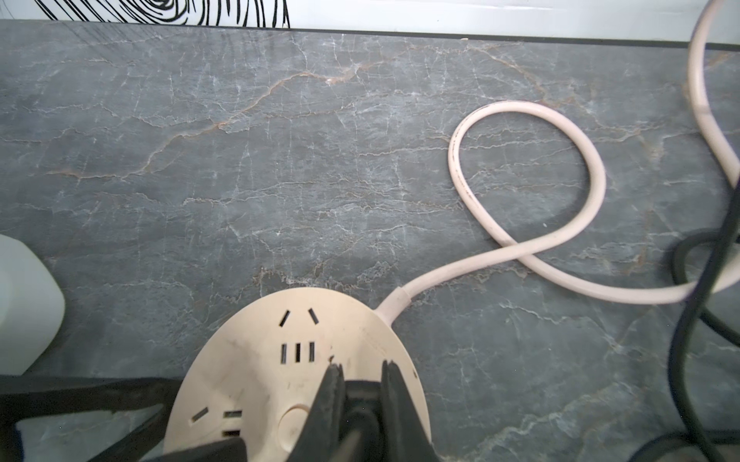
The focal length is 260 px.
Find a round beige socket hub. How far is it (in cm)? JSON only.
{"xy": [255, 374], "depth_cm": 11.1}
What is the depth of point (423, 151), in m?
0.189
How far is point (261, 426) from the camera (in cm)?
10.4
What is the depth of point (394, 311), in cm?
14.2
